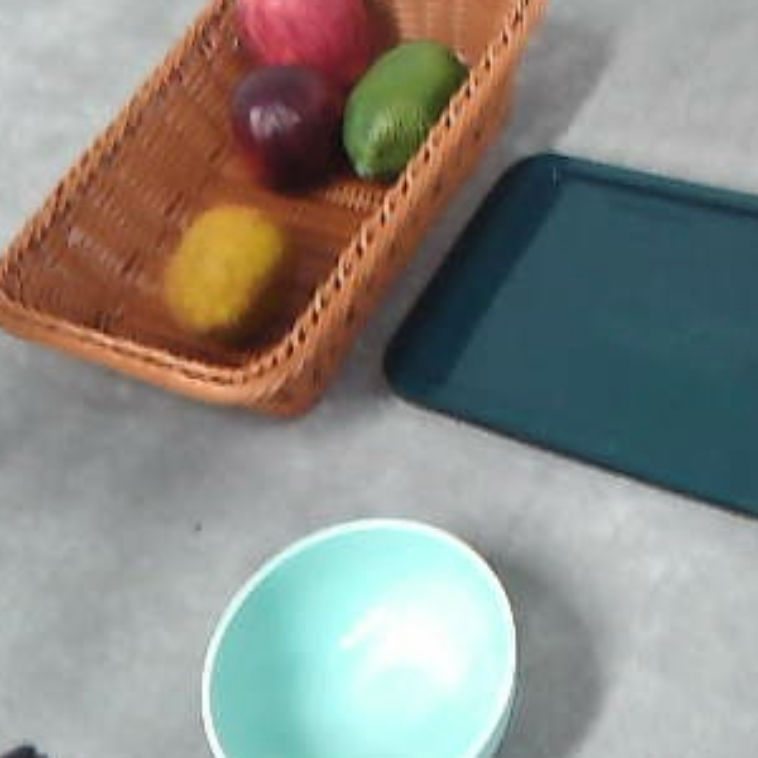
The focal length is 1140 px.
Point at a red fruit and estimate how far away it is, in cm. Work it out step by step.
Location: (299, 11)
Endpoints: (245, 50), (362, 3)
Size in the image = √((362 − 245)² + (50 − 3)²) = 126 px
True size ≈ 6.8 cm
Distance from the camera = focal length × true size / size in the image = 1140 × 6.8 / 126 = 61.5 cm
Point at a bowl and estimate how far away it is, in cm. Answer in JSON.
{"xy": [360, 660], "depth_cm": 47.3}
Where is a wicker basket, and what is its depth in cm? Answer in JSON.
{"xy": [74, 284], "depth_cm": 59.8}
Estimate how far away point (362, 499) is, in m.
0.52
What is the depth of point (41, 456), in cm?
58.3
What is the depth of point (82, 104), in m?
0.73
